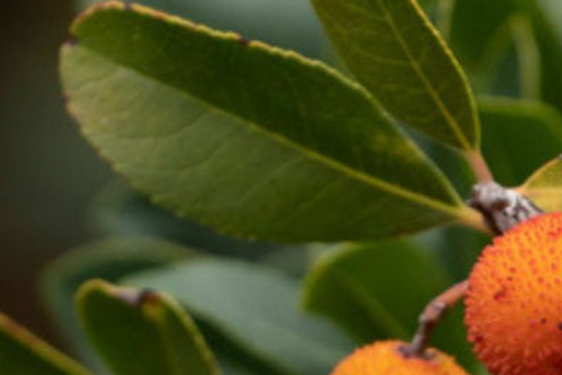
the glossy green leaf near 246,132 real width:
1.9 centimeters
